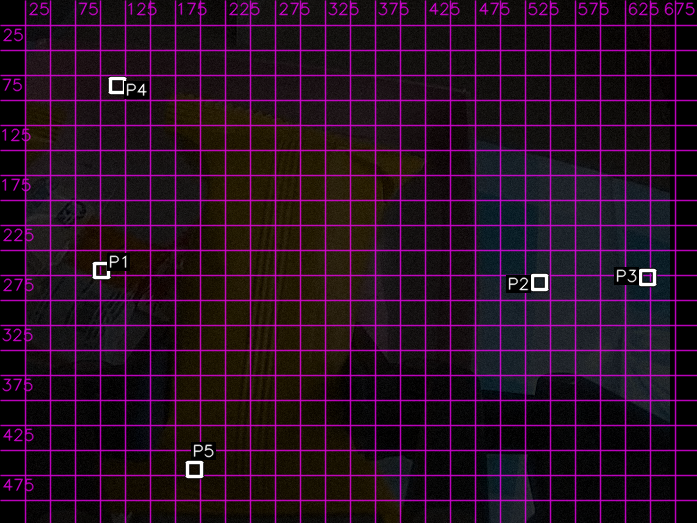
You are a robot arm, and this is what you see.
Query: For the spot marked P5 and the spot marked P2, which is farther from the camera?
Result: spot marked P2
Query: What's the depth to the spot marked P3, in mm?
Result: 338
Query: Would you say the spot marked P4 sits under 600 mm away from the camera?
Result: yes
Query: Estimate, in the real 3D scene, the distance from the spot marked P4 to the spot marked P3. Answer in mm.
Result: 329
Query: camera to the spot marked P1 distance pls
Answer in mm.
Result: 281
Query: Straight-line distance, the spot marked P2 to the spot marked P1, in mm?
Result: 219
